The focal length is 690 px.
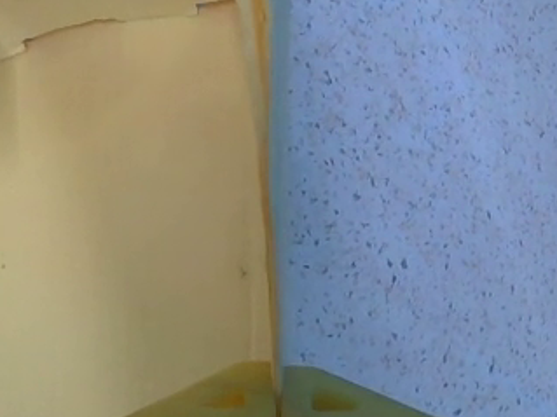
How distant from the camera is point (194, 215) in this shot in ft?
0.45

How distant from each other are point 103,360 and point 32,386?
18 mm

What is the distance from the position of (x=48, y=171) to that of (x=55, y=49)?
27 mm

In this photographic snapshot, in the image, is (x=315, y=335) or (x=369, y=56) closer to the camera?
(x=315, y=335)

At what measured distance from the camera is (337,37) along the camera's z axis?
0.27 metres

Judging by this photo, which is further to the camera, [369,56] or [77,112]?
[369,56]

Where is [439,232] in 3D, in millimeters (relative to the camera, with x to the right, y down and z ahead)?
(71, 10, 306)

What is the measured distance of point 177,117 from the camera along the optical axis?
13.9 cm

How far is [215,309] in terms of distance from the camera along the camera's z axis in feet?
0.45

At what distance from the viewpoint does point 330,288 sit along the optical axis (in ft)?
0.85

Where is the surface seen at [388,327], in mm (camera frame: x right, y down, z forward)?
(44, 47, 279)

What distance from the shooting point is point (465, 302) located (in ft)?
1.03

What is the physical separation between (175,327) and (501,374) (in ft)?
0.77

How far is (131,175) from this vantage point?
0.467 feet

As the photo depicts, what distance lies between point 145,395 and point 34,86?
0.230 feet

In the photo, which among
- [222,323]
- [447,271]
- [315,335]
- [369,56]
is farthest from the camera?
[447,271]

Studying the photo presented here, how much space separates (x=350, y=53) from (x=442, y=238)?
0.09 m

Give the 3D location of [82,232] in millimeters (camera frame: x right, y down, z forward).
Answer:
(-41, 5, 145)

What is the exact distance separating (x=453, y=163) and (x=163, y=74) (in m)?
0.20

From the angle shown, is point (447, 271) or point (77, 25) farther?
point (447, 271)

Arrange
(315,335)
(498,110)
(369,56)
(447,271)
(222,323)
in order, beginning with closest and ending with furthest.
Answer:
(222,323) → (315,335) → (369,56) → (447,271) → (498,110)

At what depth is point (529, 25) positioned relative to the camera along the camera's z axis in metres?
0.38

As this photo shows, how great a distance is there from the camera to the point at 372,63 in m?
0.28
